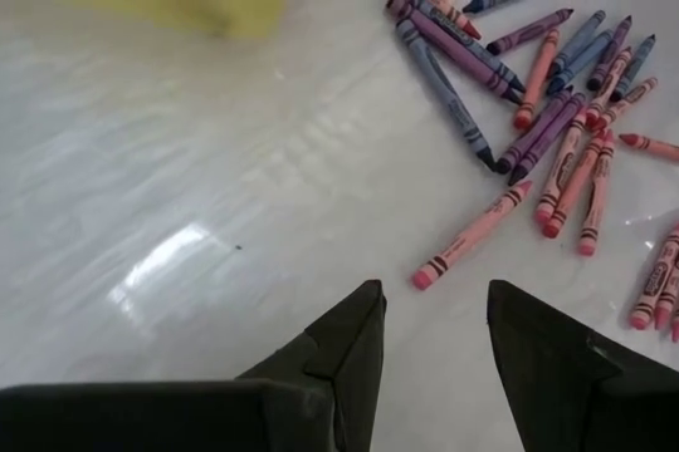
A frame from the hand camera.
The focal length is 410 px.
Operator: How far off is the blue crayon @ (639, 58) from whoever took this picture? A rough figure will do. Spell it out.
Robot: Thirty centimetres.
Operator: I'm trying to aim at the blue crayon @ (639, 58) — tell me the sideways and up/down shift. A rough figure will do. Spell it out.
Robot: Seventeen centimetres right and seven centimetres up.
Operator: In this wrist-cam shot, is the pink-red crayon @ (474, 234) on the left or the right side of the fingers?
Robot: Right.
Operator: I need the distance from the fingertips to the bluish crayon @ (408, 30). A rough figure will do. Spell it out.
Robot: Sixteen centimetres.
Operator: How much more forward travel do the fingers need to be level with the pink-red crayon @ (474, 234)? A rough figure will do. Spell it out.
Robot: Nine centimetres.
